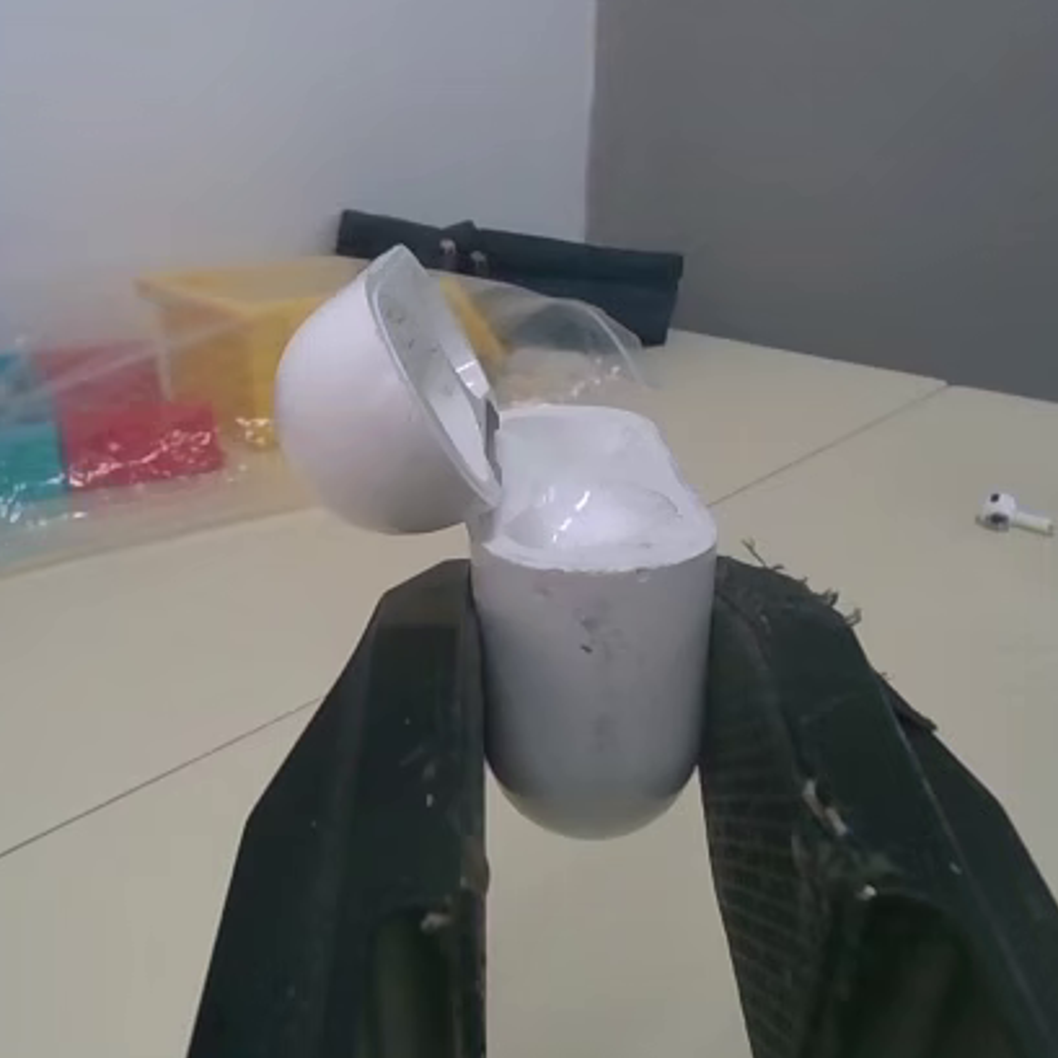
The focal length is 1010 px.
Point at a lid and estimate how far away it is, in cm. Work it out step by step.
Pixel: (384, 386)
Endpoints: (324, 303), (448, 524)
Size in the image = sqrt((448 - 324)**2 + (524 - 303)**2) = 253 px
Real size ~ 2.0 cm
Distance from the camera = focal length * real size / size in the image = 1010 * 2.0 / 253 = 8.0 cm
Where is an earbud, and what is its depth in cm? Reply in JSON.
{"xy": [999, 510], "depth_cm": 43.1}
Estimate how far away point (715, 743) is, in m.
0.081
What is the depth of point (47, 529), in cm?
39.0
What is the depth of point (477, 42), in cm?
84.8
